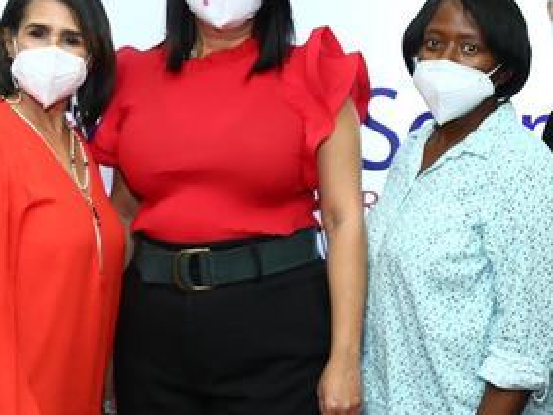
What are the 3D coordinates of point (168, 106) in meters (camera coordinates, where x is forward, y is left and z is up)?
(2.04, 0.21, 0.20)

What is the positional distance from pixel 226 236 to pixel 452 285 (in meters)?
0.43

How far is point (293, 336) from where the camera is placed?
6.51 ft

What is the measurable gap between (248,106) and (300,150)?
0.43 feet

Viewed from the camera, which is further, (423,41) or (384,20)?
(384,20)

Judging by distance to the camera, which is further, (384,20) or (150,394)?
(384,20)

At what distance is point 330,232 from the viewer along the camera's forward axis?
2.02m

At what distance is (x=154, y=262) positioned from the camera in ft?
6.61

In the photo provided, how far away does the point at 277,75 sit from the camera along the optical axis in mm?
2048

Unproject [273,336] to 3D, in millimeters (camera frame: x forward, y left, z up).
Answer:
(1973, 6, -238)

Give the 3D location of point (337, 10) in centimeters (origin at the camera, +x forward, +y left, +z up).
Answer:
(298, -18, 56)

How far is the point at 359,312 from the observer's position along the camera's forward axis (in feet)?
6.48

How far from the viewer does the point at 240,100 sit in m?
2.01

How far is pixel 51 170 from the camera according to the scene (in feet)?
6.14

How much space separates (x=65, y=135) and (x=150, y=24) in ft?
3.39

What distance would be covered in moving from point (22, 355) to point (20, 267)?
16cm

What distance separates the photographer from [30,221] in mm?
1820

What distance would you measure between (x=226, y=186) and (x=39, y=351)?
0.45 m

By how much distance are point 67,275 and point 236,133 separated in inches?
16.2

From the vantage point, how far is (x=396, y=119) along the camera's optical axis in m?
3.05

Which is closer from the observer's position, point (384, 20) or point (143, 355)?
point (143, 355)
